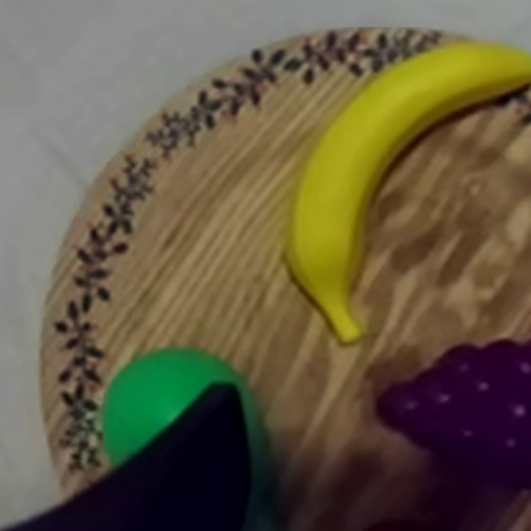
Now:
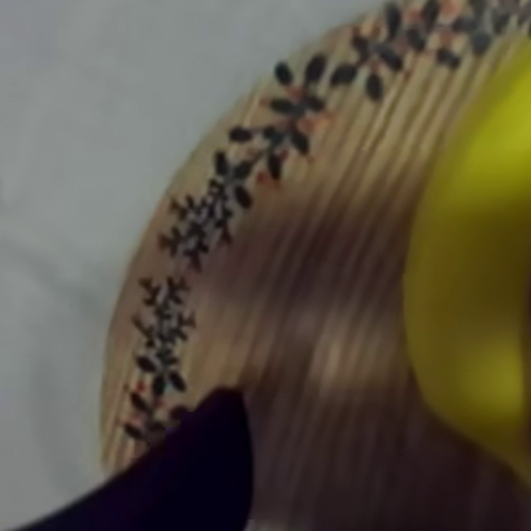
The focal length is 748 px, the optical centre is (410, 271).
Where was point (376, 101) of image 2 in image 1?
[307, 84]
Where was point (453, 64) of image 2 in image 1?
[358, 73]
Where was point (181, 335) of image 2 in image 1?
[139, 197]
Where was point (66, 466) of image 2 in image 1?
[18, 283]
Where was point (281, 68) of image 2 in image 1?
[256, 52]
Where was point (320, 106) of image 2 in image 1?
[273, 79]
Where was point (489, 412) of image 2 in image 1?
[324, 265]
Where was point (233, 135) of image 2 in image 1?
[212, 85]
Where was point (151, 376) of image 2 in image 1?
[109, 219]
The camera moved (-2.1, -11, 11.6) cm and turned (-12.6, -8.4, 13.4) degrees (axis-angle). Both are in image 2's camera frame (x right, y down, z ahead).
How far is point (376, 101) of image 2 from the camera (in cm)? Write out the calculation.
In image 1: (307, 84)
Lens distortion: too large to triangulate
Depth ≈ 23.3 cm
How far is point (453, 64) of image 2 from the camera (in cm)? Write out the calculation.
In image 1: (358, 73)
Lens distortion: too large to triangulate
Depth ≈ 22.7 cm
